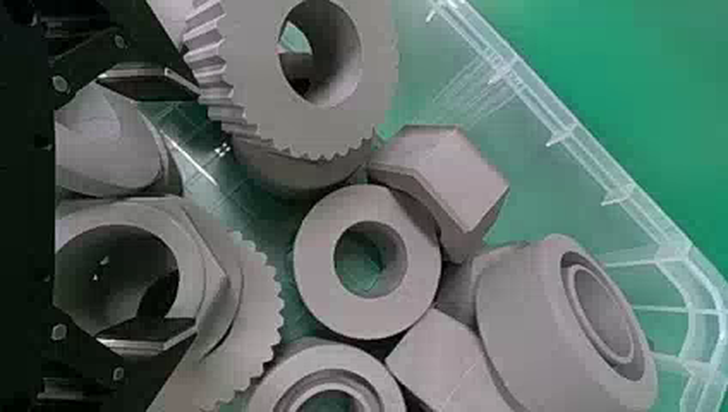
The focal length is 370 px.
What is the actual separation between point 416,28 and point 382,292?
0.166m

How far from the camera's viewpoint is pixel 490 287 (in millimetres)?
217

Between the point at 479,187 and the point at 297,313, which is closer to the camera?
the point at 479,187

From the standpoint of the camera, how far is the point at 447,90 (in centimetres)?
22.8

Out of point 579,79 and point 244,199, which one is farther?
point 579,79

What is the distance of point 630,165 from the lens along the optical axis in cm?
40.5

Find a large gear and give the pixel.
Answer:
(249, 84)

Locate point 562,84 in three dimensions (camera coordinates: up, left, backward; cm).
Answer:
(13.4, -21.1, -39.5)

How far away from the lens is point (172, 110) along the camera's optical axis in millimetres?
273

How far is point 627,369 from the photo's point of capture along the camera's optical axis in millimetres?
195

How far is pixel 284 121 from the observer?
177mm

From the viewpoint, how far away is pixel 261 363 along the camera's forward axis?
21.0 cm

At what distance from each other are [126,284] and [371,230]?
157 millimetres

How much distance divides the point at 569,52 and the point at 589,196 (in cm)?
26.8

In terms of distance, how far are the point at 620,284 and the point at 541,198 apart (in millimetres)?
80

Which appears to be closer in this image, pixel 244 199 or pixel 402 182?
pixel 402 182

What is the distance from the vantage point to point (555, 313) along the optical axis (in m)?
0.180

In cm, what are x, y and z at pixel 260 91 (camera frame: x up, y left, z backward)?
(5.3, 4.8, -16.7)

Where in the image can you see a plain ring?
[316, 272]
